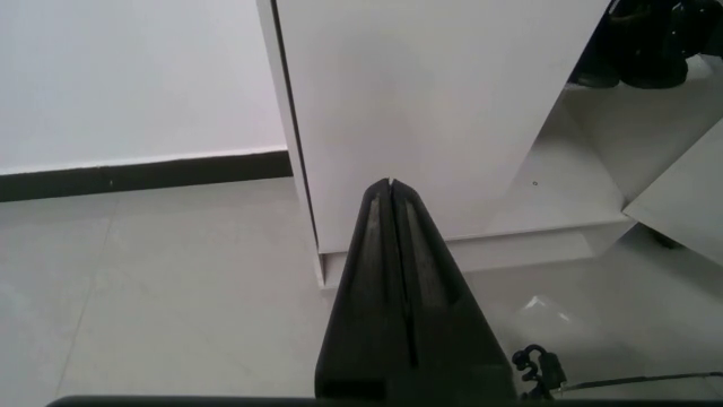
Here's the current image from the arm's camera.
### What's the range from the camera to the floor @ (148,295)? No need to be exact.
21 inches.

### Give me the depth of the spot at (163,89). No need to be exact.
19 inches.

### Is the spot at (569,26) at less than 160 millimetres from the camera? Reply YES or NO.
NO.

